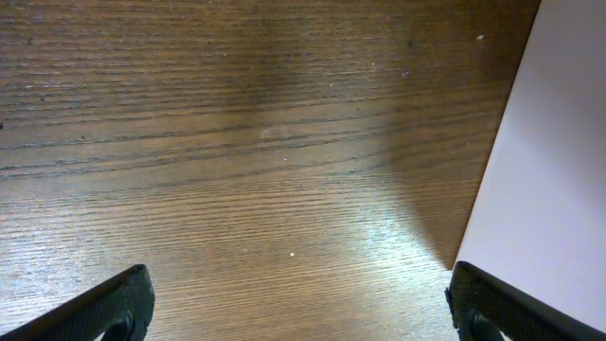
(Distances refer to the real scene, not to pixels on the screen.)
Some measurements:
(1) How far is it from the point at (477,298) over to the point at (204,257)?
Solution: ~11.7 centimetres
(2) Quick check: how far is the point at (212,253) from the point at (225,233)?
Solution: ~1.3 centimetres
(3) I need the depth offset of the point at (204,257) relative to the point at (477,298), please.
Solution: ~6.9 centimetres
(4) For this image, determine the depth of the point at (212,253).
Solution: ~14.9 centimetres
